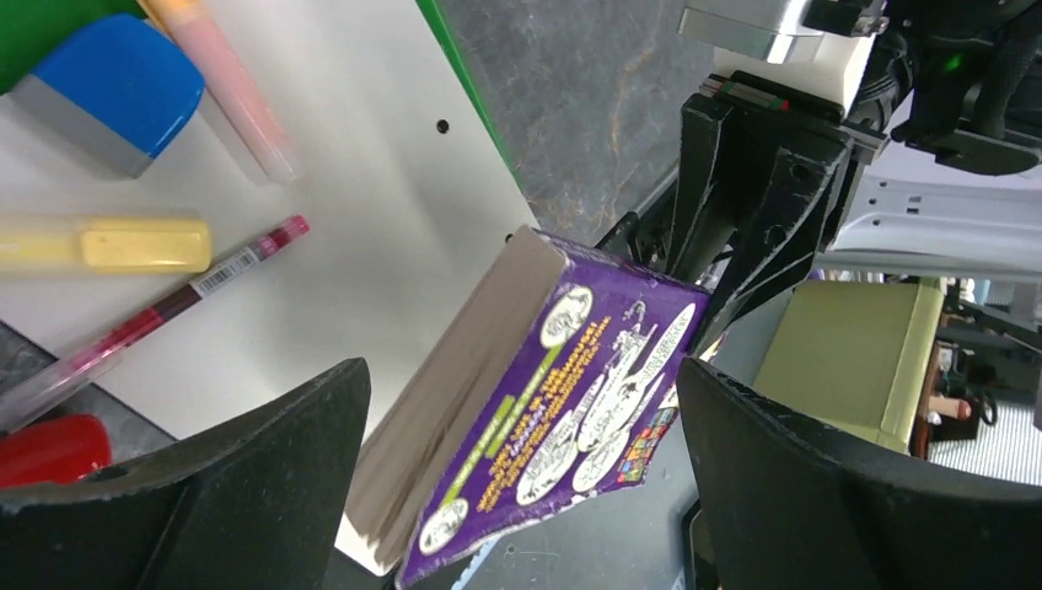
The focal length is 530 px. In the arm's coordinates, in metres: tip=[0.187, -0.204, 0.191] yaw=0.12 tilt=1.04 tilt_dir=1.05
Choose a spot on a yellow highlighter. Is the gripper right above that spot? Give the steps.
Yellow highlighter: at (48, 245)
Spot straight below the gripper: (460, 348)
Offset right in the picture ≈ -0.087 m
Offset up in the picture ≈ 0.034 m
Picture right, in the arm's axes = (cos(yaw), sin(yaw)) = (cos(0.12), sin(0.12)) = (0.993, 0.120)
Picture up, in the arm's axes = (-sin(yaw), cos(yaw)) = (-0.120, 0.993)
Move = offset right × picture right + offset up × picture up = -0.087 × (0.993, 0.120) + 0.034 × (-0.120, 0.993) = (-0.090, 0.023) m
New position = tip + move = (0.187, -0.204) + (-0.090, 0.023) = (0.097, -0.181) m
Distance to move = √((-0.090)² + 0.023²) = 0.093 m
Lined up (within 0.02 m)? 0.093 ≥ 0.02, so no
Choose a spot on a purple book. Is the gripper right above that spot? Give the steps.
Purple book: at (580, 411)
Spot straight below the gripper: (460, 348)
Offset right in the picture ≈ 0.065 m
Offset up in the picture ≈ -0.038 m
Picture right, in the arm's axes = (cos(yaw), sin(yaw)) = (cos(0.12), sin(0.12)) = (0.993, 0.120)
Picture up, in the arm's axes = (-sin(yaw), cos(yaw)) = (-0.120, 0.993)
Move = offset right × picture right + offset up × picture up = 0.065 × (0.993, 0.120) + (-0.038) × (-0.120, 0.993) = (0.069, -0.030) m
New position = tip + move = (0.187, -0.204) + (0.069, -0.030) = (0.256, -0.234) m
Distance to move = √(0.069² + (-0.030)²) = 0.075 m
Lined up (within 0.02 m)? 0.075 ≥ 0.02, so no
